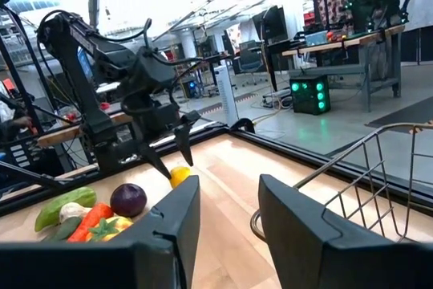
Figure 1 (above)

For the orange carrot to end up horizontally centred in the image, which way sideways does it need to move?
Right
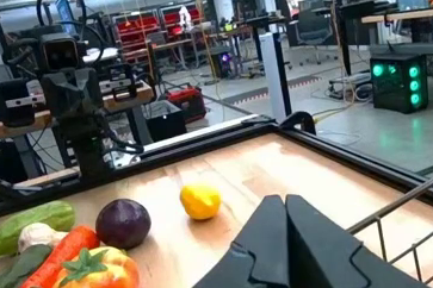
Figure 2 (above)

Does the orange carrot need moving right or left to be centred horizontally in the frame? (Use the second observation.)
Right
